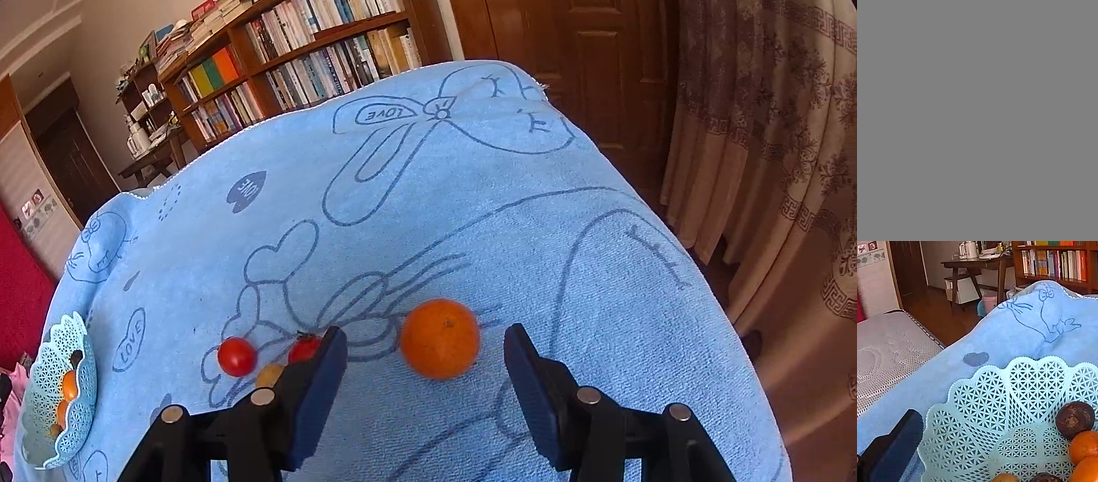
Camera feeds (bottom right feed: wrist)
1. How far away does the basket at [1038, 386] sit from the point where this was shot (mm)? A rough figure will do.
~268 mm
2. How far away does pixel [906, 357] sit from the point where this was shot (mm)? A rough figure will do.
~1301 mm
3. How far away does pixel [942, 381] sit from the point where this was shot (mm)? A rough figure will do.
~280 mm
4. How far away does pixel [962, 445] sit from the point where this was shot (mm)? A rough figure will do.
~228 mm
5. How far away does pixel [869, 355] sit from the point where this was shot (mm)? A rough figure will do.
~1400 mm
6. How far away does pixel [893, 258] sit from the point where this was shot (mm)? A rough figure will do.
~4729 mm
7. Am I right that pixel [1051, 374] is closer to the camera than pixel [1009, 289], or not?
Yes
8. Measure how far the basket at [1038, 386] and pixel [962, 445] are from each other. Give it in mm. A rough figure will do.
~113 mm
